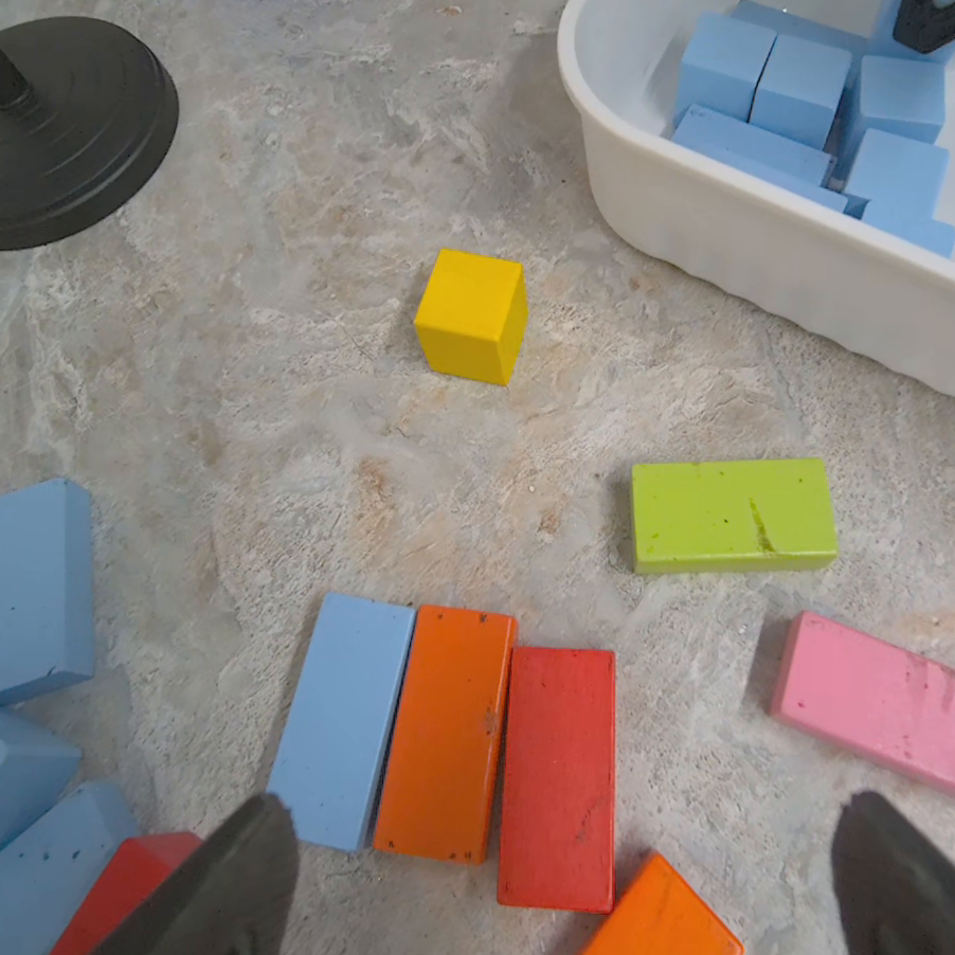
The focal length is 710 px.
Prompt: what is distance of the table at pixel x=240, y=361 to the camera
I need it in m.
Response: ~0.256m.

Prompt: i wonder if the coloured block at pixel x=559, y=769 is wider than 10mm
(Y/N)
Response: Y.

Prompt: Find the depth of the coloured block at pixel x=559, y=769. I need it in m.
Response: ~0.184m.

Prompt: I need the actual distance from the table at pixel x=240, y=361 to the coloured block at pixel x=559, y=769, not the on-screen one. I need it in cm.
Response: ~17.1cm.

